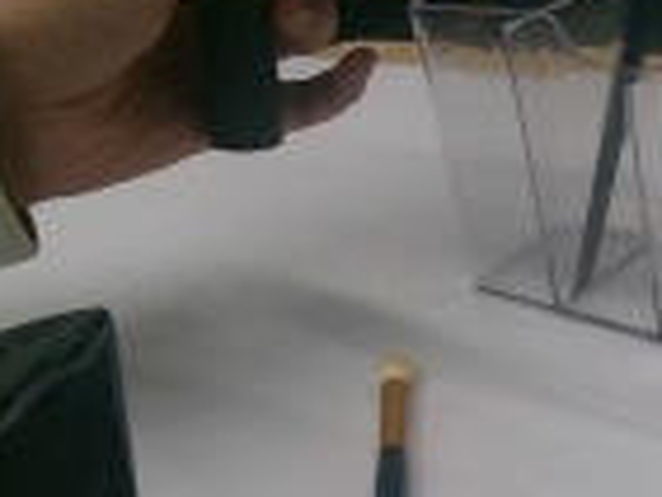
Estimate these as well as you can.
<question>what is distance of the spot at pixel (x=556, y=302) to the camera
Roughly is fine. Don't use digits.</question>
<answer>Thirty-three centimetres</answer>
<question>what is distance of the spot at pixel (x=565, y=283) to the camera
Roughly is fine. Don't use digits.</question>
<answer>Thirty-two centimetres</answer>
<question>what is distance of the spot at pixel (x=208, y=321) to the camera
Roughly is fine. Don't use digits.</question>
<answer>Thirty-nine centimetres</answer>
